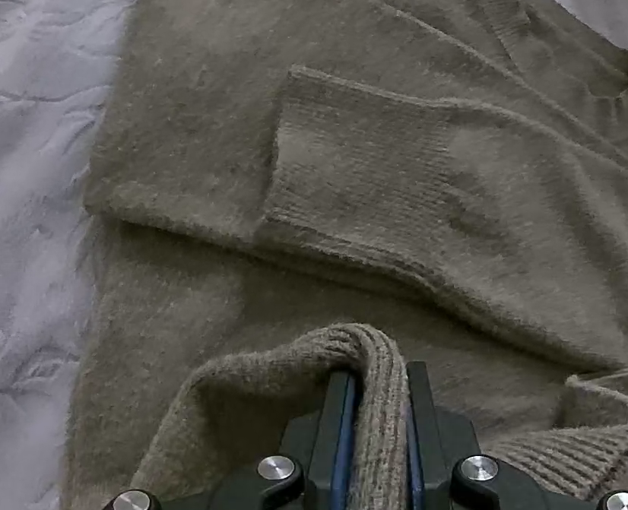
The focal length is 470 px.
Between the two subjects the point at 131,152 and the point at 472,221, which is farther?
the point at 472,221

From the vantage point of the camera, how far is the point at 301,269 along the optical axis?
0.18 metres

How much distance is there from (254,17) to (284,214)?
3.89 inches

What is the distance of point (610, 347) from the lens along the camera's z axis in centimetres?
21.9

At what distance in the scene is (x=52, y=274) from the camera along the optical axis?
0.541 feet

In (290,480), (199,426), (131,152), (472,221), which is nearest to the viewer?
(290,480)

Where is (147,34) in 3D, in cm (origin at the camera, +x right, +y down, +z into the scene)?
(-7.9, -9.8, 18.5)

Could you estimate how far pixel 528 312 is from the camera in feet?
0.68

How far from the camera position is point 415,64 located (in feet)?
0.71

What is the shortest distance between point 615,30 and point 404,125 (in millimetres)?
232

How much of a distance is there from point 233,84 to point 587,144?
0.695 feet

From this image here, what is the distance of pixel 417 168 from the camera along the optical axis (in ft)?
0.67

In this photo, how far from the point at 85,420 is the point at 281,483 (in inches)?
4.55

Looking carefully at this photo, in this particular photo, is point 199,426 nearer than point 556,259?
Yes

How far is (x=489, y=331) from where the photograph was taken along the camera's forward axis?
0.661 ft

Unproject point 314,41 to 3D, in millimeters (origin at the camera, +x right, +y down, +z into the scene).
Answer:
(-2, -100, 203)

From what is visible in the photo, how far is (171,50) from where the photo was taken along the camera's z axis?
186 mm

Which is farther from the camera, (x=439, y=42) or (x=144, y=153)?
(x=439, y=42)

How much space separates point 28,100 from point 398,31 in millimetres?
183

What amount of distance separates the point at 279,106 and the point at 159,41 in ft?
0.21

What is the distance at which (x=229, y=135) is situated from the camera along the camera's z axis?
185 millimetres

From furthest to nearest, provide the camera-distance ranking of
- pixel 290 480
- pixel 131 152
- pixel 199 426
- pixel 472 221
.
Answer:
1. pixel 472 221
2. pixel 131 152
3. pixel 199 426
4. pixel 290 480

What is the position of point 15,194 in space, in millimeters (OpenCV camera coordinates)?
(-128, -25, 167)
